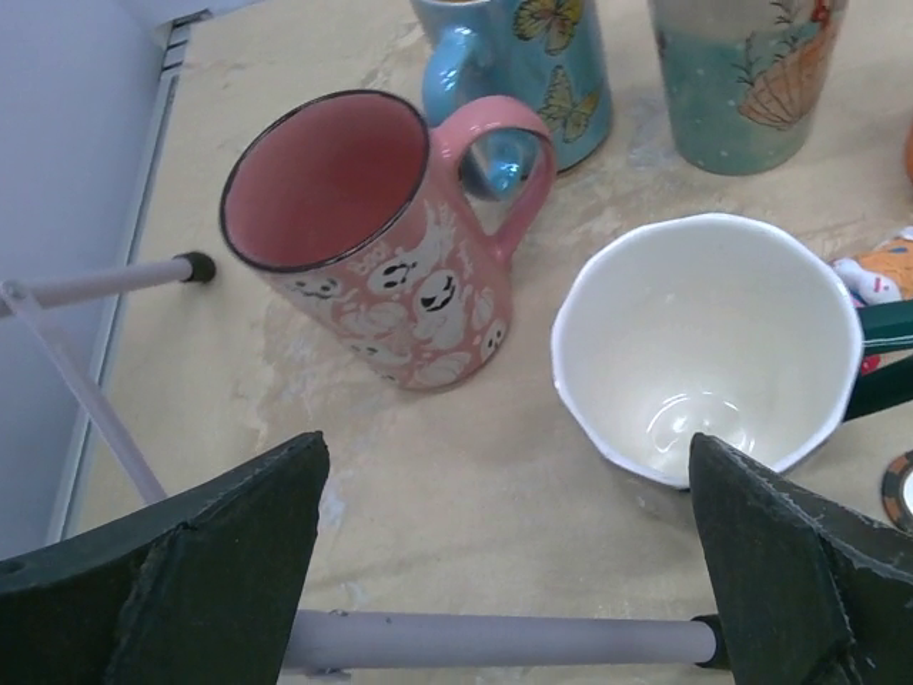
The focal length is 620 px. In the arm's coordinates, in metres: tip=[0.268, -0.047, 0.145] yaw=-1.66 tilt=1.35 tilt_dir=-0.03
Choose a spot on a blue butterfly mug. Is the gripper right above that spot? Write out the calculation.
Blue butterfly mug: at (515, 46)
Going straight down, the gripper lands at: (600, 549)
Offset right in the picture: about -0.011 m
Offset up in the picture: about 0.203 m
Picture right, in the arm's axes = (cos(yaw), sin(yaw)) = (cos(-1.66), sin(-1.66)) = (-0.089, -0.996)
Picture up, in the arm's axes = (-sin(yaw), cos(yaw)) = (0.996, -0.089)
Move = offset right * picture right + offset up * picture up = -0.011 * (-0.089, -0.996) + 0.203 * (0.996, -0.089) = (0.203, -0.007) m
Target = tip + move = (0.268, -0.047) + (0.203, -0.007) = (0.471, -0.054) m
Distance to move = sqrt(0.203^2 + (-0.007)^2) = 0.203 m
Lined up (within 0.02 m)? 0.203 >= 0.02, so no
